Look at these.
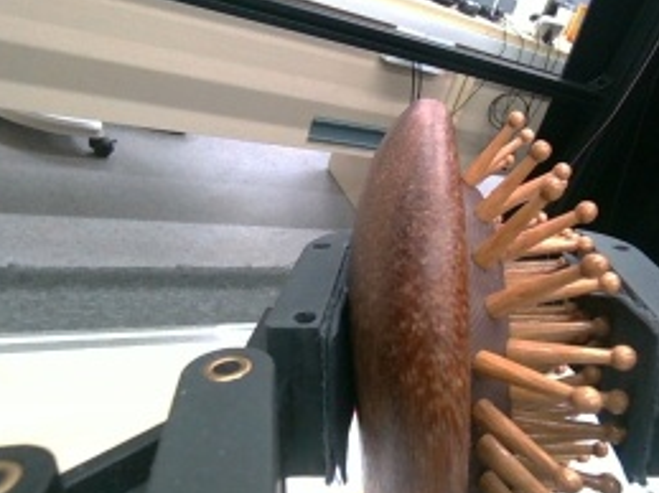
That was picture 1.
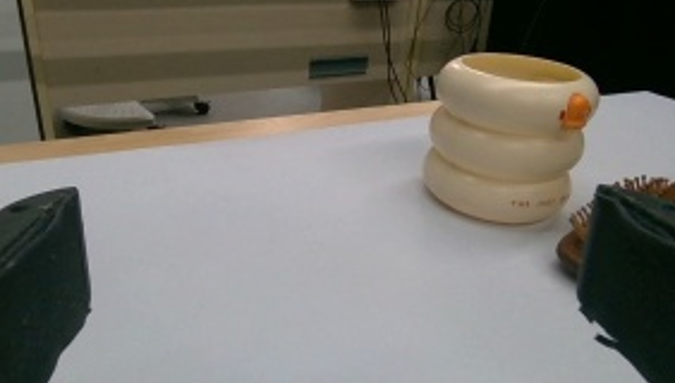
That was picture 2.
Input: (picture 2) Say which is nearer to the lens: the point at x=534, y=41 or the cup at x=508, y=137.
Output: the cup at x=508, y=137
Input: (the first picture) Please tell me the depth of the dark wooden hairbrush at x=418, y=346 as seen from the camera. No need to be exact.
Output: 7 centimetres
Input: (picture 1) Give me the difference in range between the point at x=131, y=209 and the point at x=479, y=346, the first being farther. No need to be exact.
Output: 146 centimetres
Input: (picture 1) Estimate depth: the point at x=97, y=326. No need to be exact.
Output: 121 centimetres
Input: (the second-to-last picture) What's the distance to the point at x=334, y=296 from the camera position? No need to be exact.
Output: 9 centimetres
